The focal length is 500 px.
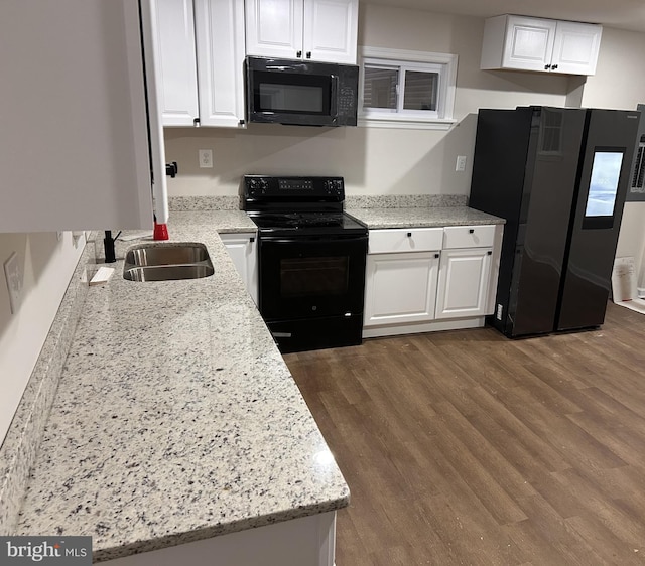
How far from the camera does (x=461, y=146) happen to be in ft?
13.2

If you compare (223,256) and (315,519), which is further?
(223,256)

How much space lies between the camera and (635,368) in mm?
3334

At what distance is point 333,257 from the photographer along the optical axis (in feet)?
10.8

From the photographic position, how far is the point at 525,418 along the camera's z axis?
2691 millimetres

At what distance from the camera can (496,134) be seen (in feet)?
12.2

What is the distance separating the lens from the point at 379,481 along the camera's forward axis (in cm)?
217

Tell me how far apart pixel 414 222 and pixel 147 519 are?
290 centimetres

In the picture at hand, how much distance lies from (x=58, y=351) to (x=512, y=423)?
2.25 metres

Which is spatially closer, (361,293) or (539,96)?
(361,293)

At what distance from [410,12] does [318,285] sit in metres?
2.10

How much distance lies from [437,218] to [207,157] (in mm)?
1687

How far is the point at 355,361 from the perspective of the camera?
3.31 metres

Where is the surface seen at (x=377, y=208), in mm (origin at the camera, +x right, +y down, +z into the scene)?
(431, -582, 3900)

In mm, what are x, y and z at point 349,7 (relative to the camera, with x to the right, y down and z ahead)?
(167, -1725, 3109)

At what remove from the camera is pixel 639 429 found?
8.60 ft

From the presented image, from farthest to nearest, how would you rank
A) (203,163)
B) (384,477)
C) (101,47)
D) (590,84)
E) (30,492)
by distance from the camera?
(590,84), (203,163), (384,477), (30,492), (101,47)

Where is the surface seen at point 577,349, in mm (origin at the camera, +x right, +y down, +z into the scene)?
(1850, 485, 3598)

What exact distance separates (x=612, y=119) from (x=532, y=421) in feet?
7.33

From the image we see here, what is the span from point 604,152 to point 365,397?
2455mm

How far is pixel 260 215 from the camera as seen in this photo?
346cm

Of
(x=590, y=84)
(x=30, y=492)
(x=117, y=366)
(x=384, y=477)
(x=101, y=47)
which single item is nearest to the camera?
(x=101, y=47)

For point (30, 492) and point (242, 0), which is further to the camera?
point (242, 0)
